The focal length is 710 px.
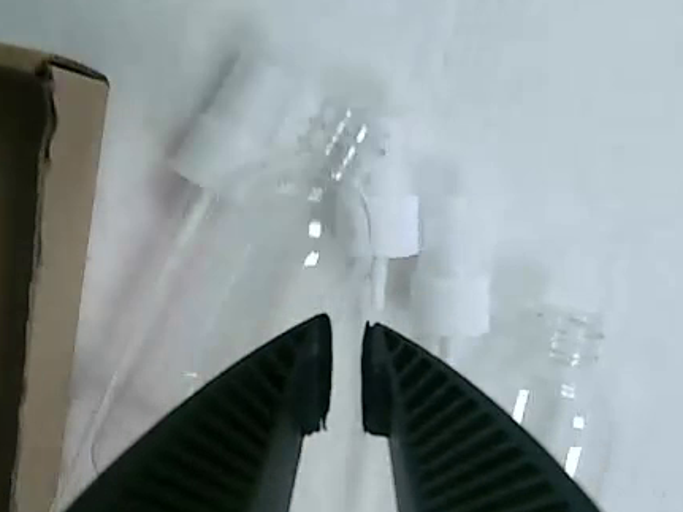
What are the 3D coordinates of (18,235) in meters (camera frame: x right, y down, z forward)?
(-0.089, -0.006, 0.204)

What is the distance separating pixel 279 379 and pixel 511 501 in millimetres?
45

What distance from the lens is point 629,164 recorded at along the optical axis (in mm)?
208

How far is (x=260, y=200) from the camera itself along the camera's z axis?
207 mm

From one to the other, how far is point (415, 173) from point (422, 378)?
9.2cm

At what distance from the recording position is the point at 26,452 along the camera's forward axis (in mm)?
170

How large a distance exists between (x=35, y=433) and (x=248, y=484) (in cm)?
10.3

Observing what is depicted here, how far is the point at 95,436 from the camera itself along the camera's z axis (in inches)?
8.50

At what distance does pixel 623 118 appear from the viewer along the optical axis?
0.678ft

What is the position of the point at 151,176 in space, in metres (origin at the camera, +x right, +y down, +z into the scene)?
(-0.053, -0.022, 0.205)

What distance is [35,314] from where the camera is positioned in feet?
0.532

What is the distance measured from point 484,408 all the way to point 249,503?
0.128 ft

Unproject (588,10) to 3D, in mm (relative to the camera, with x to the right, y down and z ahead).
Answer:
(71, -71, 204)

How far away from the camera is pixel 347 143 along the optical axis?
0.664ft

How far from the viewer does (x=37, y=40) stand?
0.657 ft

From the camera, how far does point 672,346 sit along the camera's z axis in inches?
8.45

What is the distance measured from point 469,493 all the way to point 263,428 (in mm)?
33
